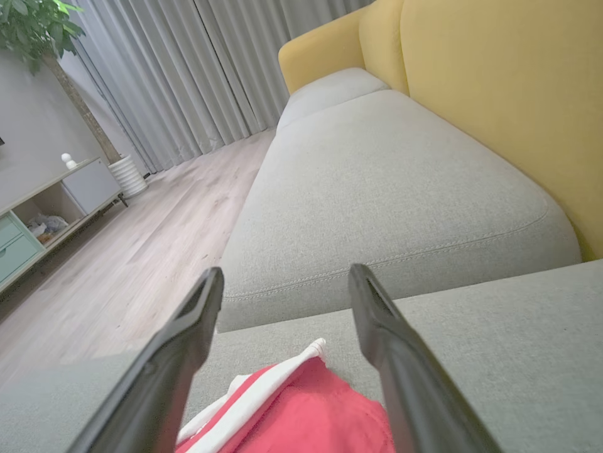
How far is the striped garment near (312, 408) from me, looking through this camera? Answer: Approximately 21 centimetres
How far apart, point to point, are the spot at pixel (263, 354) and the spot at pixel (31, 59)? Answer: Approximately 350 centimetres
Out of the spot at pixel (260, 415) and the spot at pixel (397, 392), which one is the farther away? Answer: The spot at pixel (260, 415)
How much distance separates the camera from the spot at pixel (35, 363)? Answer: Approximately 114 centimetres
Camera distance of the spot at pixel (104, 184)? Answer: Approximately 258 centimetres
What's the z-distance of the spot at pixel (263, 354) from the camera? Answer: Approximately 31 centimetres
